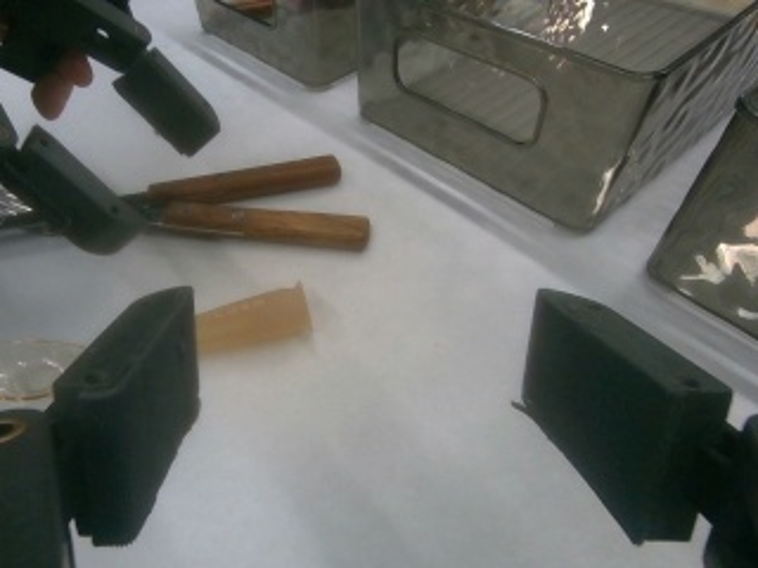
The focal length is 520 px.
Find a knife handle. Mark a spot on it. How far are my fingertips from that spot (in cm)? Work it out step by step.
Where the fingertips would meet: pixel (355, 314), depth ≈ 11.2 cm
Knife handle: pixel (294, 228), depth ≈ 23.3 cm
Forward = object depth - fingertip depth = 23.3 - 11.2 = 12.1 cm
Right of the fingertips ≈ -1.8 cm
Down from the fingertips ≈ -3.2 cm
Total distance = sqrt(forward^2 + right^2 + down^2) = sqrt(12.1^2 + (-1.8)^2 + (-3.2)^2) = 12.6 cm
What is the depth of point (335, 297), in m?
0.220
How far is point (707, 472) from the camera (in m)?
0.066
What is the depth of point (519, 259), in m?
0.225
